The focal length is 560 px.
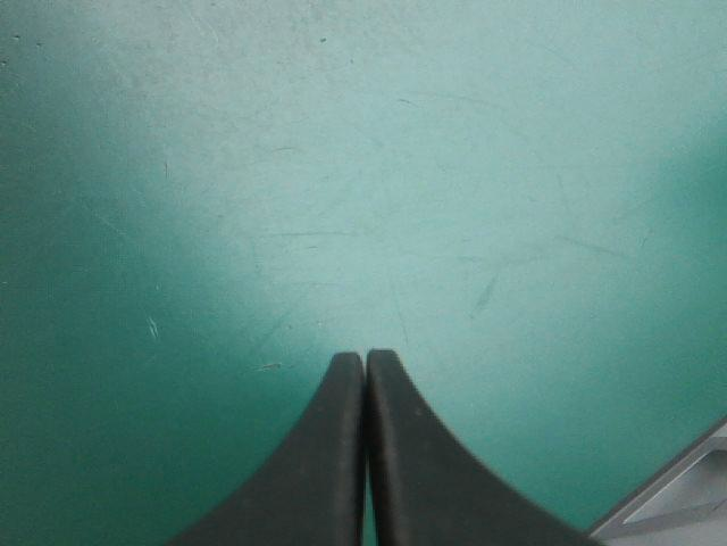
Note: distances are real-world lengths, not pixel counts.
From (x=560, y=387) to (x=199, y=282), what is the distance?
162 millimetres

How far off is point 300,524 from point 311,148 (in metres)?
0.205

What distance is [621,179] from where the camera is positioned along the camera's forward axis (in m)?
0.267

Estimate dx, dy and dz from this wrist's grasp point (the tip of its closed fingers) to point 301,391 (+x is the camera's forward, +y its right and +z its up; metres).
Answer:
(0.114, -0.025, -0.030)

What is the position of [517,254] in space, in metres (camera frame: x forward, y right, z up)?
(0.254, 0.072, -0.004)

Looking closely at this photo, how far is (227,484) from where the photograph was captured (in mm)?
224

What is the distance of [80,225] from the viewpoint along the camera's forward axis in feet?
0.771

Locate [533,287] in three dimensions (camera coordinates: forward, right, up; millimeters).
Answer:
(253, 78, -19)

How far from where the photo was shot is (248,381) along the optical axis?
0.759ft

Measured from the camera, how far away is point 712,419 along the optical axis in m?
0.251

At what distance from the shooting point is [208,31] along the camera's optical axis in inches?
10.06

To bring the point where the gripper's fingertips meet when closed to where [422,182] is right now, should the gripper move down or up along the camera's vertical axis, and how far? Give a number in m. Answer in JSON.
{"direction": "up", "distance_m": 0.060}

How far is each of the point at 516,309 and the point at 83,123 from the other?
0.671 feet

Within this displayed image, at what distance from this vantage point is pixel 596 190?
0.264 m

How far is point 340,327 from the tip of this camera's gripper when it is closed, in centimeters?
12.0

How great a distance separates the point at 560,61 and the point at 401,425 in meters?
0.237

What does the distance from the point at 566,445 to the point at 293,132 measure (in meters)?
0.180

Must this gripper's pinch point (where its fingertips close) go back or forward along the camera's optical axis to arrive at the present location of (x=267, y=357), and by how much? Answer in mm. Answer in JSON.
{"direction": "forward", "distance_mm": 114}

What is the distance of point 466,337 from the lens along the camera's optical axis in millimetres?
245

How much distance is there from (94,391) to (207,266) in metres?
0.065

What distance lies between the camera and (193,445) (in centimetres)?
22.5

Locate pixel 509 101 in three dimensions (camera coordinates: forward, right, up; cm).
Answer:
(26.6, 7.1, 6.7)
